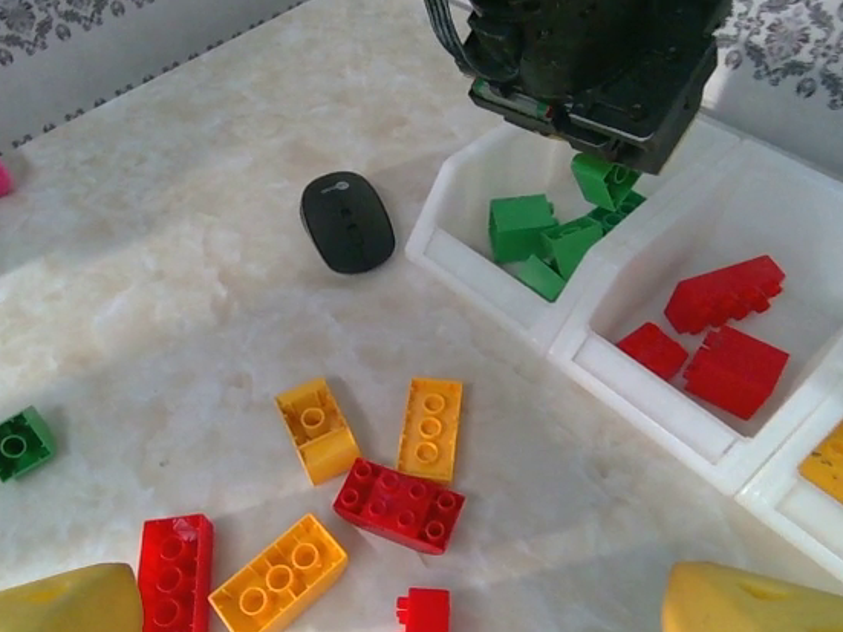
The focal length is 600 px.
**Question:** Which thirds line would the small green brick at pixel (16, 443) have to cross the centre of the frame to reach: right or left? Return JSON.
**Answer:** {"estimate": "right"}

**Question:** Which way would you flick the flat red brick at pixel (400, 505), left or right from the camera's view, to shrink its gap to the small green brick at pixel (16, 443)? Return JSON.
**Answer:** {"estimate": "left"}

